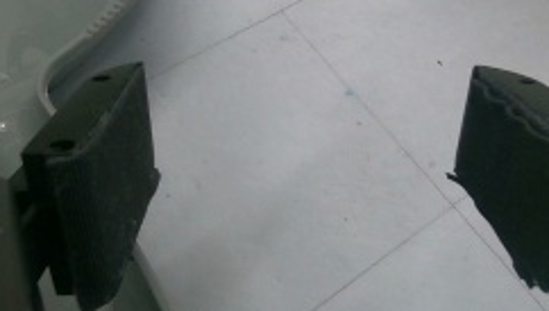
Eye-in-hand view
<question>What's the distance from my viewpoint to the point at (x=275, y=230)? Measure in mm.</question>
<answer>Around 149 millimetres.</answer>
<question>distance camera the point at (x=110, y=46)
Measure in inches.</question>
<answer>The depth is 6.9 inches.</answer>
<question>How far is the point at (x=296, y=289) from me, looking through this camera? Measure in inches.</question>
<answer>Maybe 5.6 inches.</answer>
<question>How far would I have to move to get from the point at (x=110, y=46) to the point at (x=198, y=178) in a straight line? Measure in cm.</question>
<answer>roughly 6.1 centimetres</answer>
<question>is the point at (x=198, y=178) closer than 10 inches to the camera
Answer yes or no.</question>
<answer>Yes</answer>
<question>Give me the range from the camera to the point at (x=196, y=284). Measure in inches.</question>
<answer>It's 5.6 inches away.</answer>
